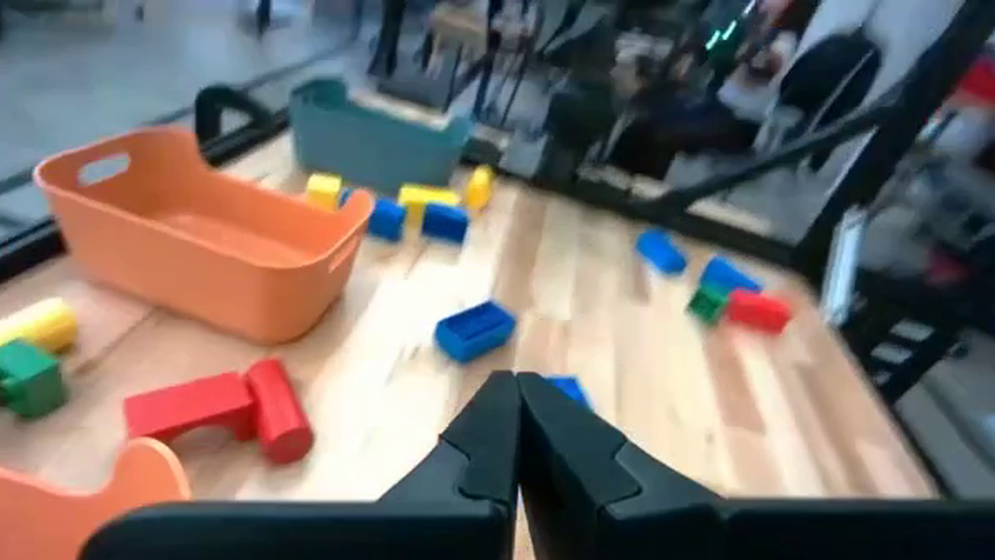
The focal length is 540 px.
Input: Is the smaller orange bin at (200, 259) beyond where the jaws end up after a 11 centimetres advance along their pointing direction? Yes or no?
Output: Yes.
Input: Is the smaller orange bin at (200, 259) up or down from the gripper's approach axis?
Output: Down.
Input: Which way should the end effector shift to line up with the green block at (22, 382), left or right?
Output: Left.
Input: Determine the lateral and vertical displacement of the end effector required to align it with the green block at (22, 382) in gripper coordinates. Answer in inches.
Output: Left 9.7 inches, then down 3.1 inches.
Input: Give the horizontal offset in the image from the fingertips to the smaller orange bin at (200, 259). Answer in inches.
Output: Left 7.2 inches.
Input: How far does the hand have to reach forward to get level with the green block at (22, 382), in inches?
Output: About 6.1 inches.
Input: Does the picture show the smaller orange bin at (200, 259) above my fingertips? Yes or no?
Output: Yes.
